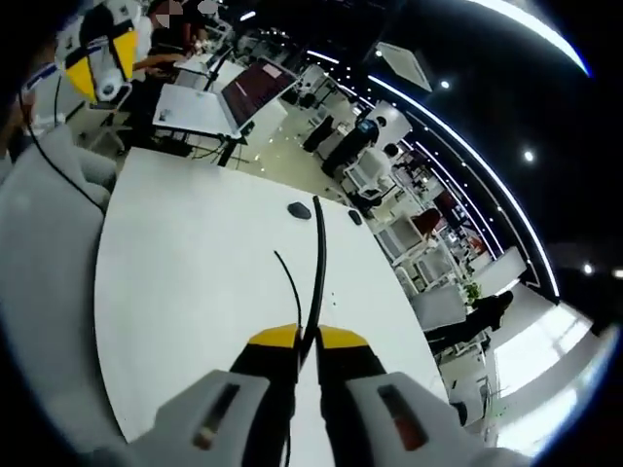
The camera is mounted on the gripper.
Seen from the camera, the spot at <343, 76> lies further off than the spot at <335, 188> by about 102 centimetres.
The camera is separated from the spot at <392, 75> by 322 centimetres.
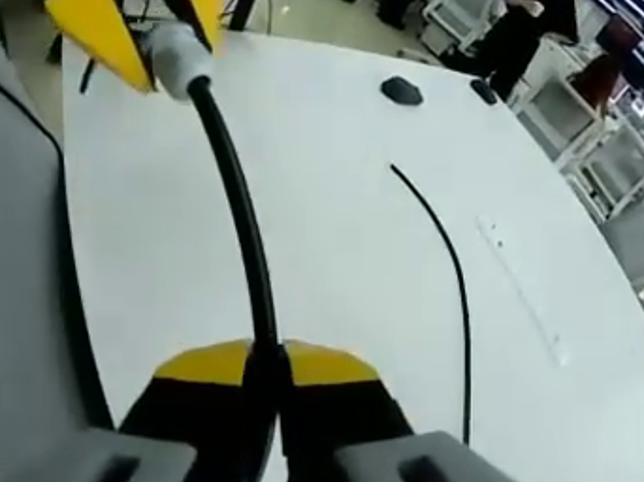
Seen from the camera, the spot at <21, 21> lies further off than the spot at <209, 16> by about 120 centimetres.
The camera is separated from the spot at <541, 243> by 70 centimetres.
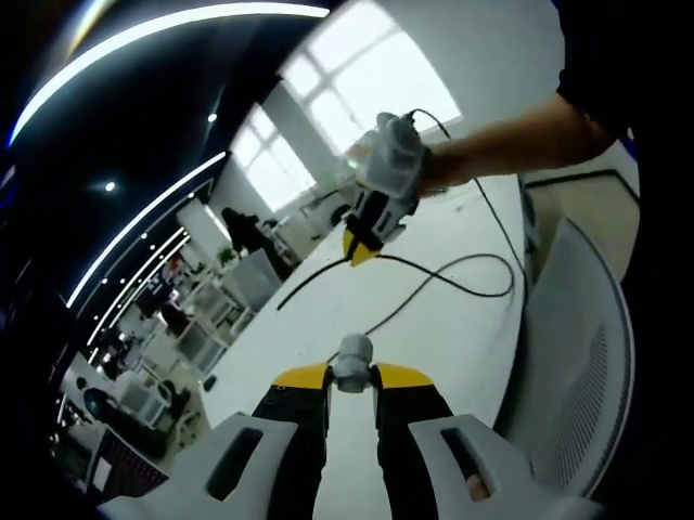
Seen from the camera, the spot at <293, 147> lies further off than the spot at <323, 209> by about 112 centimetres.
The camera is separated from the spot at <408, 121> by 17 centimetres.
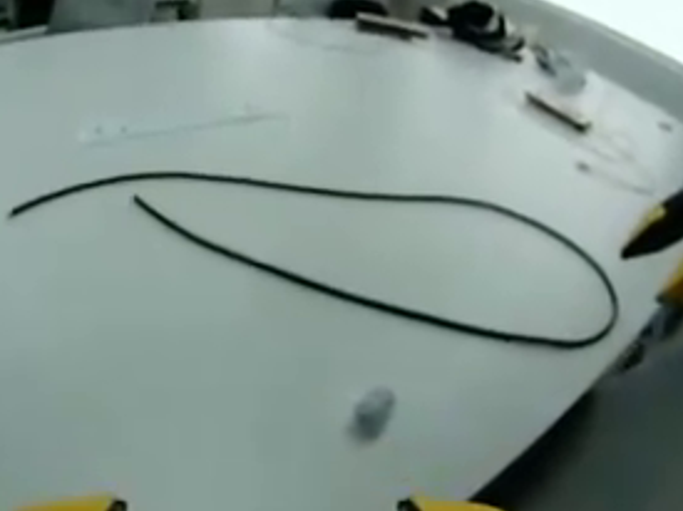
Seen from the camera, the spot at <80, 112> lies further off than the spot at <75, 159> by about 10 centimetres.
The camera is separated from the spot at <525, 231> by 63 centimetres.
